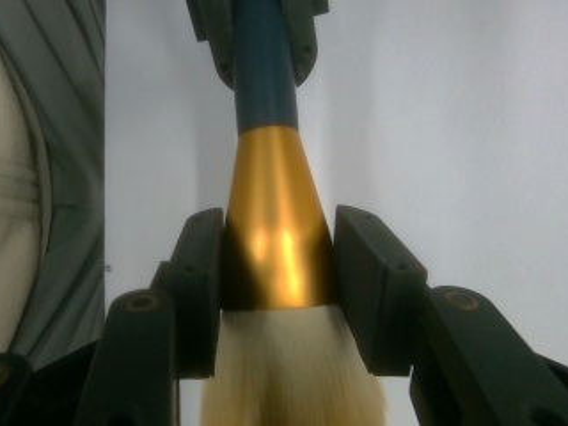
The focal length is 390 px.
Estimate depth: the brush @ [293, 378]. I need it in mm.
About 77mm
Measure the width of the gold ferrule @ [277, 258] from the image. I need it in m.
About 0.02m
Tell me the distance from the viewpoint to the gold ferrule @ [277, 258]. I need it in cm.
About 8cm
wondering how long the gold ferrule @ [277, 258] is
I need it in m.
About 0.04m
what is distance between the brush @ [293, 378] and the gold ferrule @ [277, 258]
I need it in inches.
About 1in
